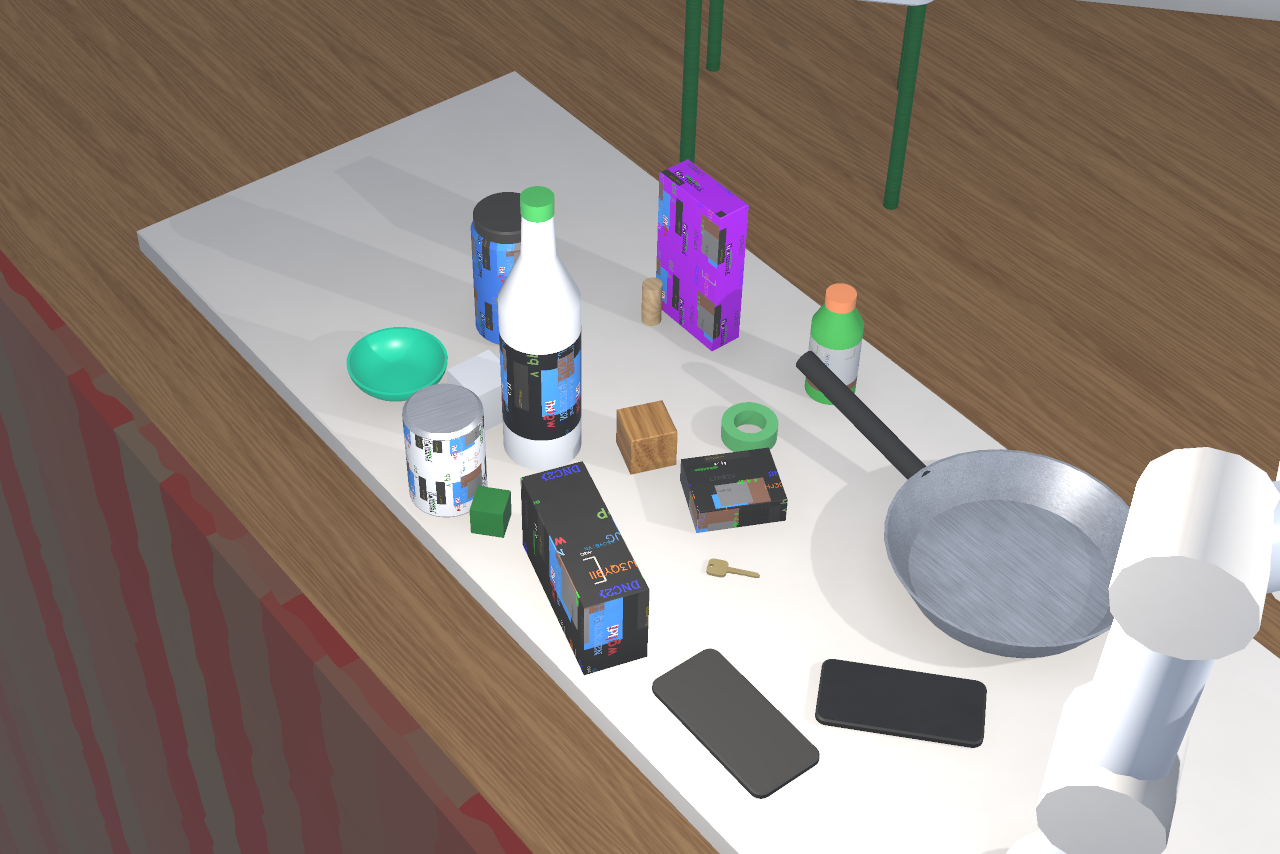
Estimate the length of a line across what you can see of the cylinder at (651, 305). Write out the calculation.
Actual size ≈ 5.2 cm
Edges: (651, 325), (652, 277)
Size in the image = sqrt((652 - 651)^2 + (325 - 277)^2) = 48 px
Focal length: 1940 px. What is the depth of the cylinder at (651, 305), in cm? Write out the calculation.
Depth = focal length * actual size / size in the image = 1940 * 5.2 / 48 = 210.2 cm
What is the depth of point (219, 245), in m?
2.10
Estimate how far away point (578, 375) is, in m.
1.81
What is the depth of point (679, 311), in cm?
200.5
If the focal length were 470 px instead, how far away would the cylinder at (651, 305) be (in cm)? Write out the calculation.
Depth = focal length * actual size / size in the image = 470 * 5.2 / 48 = 50.9 cm
